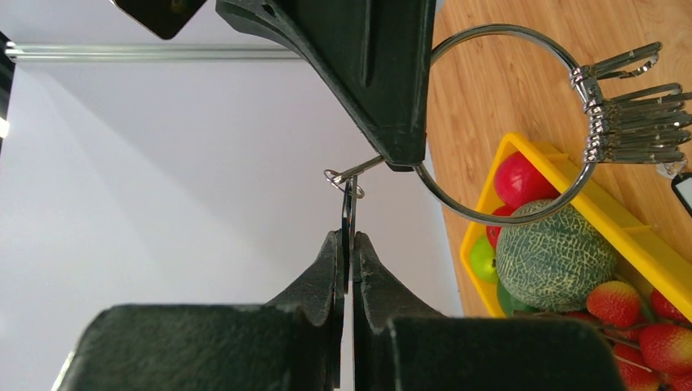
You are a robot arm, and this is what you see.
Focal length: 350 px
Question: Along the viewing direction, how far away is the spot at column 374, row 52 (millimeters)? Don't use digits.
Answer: one hundred twenty-six millimetres

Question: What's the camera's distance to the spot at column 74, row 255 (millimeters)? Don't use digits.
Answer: six hundred ninety-five millimetres

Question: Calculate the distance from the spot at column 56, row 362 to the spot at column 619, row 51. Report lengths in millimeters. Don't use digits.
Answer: nine hundred seventy-four millimetres

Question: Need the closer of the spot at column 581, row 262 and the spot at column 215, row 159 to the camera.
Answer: the spot at column 581, row 262

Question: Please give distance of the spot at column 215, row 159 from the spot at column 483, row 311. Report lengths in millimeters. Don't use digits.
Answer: six hundred forty-six millimetres

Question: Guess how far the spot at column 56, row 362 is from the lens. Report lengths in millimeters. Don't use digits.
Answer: six hundred thirty-eight millimetres

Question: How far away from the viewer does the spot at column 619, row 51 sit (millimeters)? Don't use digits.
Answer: three hundred fifty-nine millimetres

